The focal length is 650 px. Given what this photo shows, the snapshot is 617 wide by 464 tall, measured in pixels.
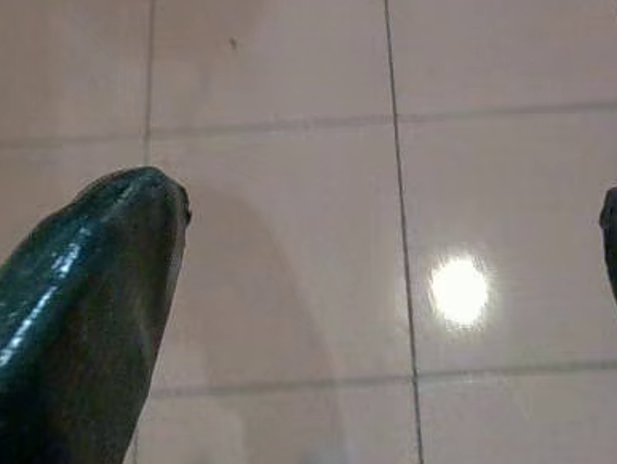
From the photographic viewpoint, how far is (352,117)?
2.517 ft

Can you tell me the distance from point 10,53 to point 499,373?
0.71m

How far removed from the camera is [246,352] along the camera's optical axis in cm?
71.9

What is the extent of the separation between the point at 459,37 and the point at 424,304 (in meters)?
0.33

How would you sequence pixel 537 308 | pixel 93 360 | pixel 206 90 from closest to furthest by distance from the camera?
pixel 93 360
pixel 537 308
pixel 206 90

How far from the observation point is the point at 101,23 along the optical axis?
842 millimetres

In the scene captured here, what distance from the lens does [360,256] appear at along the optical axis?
0.72m

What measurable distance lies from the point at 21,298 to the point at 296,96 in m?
0.74

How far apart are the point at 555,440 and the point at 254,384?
0.31 meters

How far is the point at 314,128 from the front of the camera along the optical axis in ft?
2.52

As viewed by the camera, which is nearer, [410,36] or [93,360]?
[93,360]

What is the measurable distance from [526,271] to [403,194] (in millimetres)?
160

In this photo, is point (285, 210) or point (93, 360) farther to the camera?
point (285, 210)

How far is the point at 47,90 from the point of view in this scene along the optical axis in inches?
32.82

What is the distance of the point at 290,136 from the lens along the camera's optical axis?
771 mm

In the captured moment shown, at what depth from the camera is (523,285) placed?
69.2cm

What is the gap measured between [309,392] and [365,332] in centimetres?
8.5

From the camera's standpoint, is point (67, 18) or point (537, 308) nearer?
point (537, 308)

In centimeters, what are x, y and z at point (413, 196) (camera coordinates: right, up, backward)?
(12.0, 4.2, -73.3)

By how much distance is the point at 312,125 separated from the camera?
770 mm

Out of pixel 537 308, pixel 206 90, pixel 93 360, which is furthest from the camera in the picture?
pixel 206 90

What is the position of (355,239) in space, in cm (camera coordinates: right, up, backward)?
(5.4, -0.7, -73.1)

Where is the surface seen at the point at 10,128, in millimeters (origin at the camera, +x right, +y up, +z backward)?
(-364, 128, -829)
